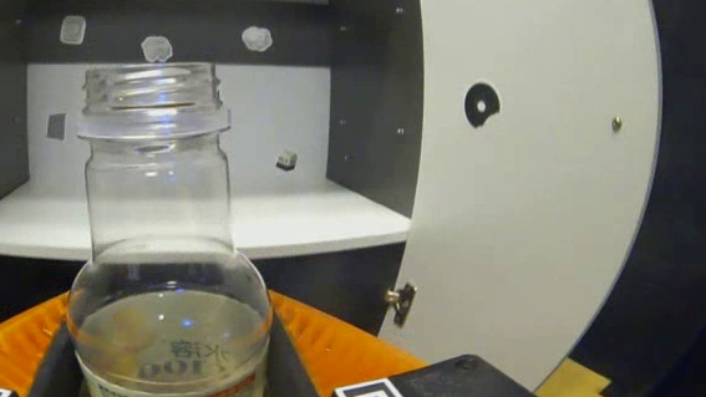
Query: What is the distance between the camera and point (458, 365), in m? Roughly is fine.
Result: It's roughly 0.10m from the lens.
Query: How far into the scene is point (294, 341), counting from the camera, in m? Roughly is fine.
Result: Depth: 0.12m.
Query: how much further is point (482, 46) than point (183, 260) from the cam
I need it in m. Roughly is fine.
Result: Close to 0.22m.
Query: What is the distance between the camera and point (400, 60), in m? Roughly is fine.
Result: It's about 0.44m away.
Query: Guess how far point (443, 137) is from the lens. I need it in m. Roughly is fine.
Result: 0.38m.
